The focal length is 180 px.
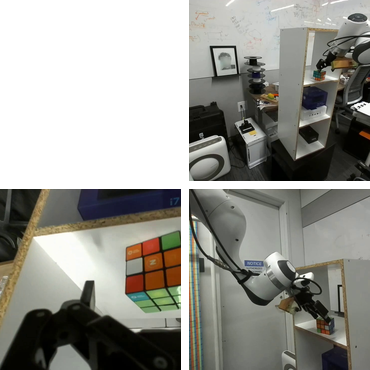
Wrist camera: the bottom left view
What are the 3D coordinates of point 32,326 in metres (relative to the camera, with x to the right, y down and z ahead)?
(-0.029, 0.024, 0.098)

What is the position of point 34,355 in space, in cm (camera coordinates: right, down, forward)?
(-2.3, 3.1, 8.0)

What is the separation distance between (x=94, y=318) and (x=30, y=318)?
3.5cm

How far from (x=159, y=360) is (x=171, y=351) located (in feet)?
0.055

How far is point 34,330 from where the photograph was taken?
9.5 centimetres

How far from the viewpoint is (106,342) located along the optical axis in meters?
0.084

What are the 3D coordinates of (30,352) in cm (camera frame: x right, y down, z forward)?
(-2.5, 3.1, 8.1)

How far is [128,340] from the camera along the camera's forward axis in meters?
0.076

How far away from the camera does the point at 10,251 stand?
1042 millimetres

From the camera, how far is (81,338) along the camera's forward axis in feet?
0.389

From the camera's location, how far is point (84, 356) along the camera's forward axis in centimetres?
10.7

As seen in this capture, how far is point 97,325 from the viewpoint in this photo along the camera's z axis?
8.9cm

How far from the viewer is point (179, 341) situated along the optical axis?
0.082 meters

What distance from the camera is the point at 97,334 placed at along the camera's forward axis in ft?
0.293
